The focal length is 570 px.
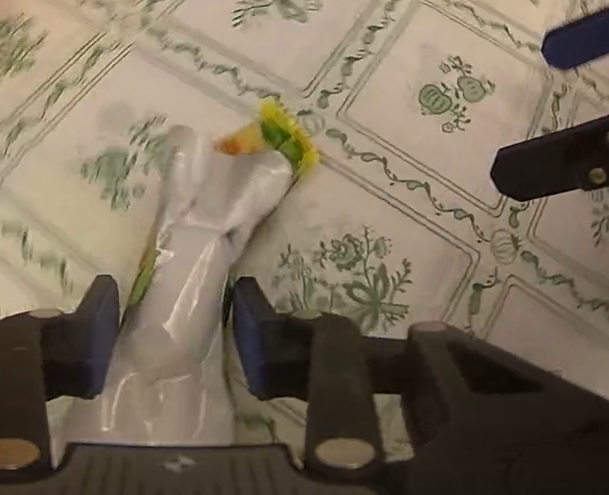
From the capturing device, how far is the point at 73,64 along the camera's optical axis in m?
0.212

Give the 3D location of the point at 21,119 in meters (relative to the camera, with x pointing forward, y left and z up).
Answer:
(0.201, 0.110, 0.049)

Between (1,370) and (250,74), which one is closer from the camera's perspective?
(1,370)

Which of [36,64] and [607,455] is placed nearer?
[607,455]

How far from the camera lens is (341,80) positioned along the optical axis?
22.5 centimetres

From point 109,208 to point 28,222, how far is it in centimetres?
3.0

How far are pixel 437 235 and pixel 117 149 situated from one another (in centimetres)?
12.2

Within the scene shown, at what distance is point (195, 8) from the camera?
9.07 inches

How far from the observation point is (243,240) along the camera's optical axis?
0.171m

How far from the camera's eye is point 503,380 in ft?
0.289

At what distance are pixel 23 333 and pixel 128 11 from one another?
0.184 m

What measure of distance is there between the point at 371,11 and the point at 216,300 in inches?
6.17

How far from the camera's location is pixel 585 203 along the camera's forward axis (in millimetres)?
219

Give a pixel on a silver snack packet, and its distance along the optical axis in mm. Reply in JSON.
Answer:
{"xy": [203, 248], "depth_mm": 158}

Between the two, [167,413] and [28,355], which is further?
[167,413]

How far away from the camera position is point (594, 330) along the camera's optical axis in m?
0.200

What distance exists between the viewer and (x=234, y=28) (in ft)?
0.750

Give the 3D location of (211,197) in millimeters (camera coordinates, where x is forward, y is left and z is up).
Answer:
(167, 27, 15)
